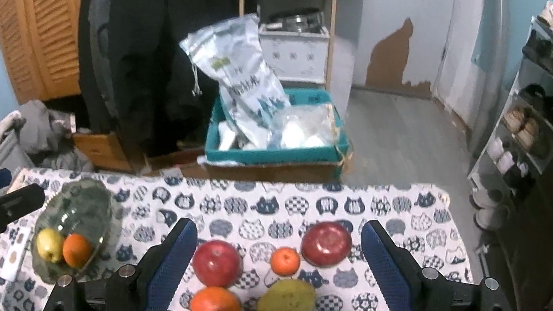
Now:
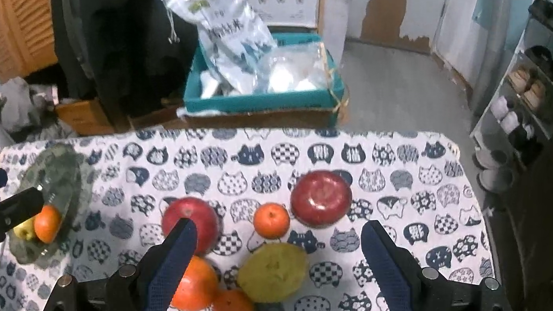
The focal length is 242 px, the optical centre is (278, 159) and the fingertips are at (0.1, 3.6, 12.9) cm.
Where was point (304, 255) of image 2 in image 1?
[312, 288]
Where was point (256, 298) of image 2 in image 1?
out of view
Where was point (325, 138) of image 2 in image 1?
[331, 192]
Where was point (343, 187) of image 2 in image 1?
[345, 235]
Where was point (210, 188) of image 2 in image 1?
[232, 232]
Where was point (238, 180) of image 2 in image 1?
[256, 226]
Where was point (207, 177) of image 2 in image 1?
[230, 223]
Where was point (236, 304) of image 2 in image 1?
out of view
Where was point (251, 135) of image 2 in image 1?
[268, 188]
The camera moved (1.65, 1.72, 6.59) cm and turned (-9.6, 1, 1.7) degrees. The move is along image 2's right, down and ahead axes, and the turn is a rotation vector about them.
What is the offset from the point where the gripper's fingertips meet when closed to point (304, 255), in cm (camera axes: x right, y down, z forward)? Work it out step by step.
In image 1: (312, 288)
Lens distortion: too large to triangulate
Depth by eye ≈ 24.0 cm
Right of the camera ≈ 2.7 cm
Down from the camera ≈ 10.1 cm
From the fingertips = (right, down, depth) - fingertips = (2.7, 10.1, 24.0) - (0.1, 3.6, 12.9) = (2.6, 6.5, 11.1) cm
Would closing now pinch that exact spot? no
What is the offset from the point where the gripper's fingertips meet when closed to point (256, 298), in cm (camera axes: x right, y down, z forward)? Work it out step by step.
In image 1: out of view, so can't triangulate
Depth by eye ≈ 21.7 cm
Right of the camera ≈ -2.2 cm
Down from the camera ≈ 14.1 cm
From the fingertips = (right, down, depth) - fingertips = (-2.2, 14.1, 21.7) - (0.1, 3.6, 12.9) = (-2.3, 10.5, 8.8) cm
Would closing now pinch that exact spot? no
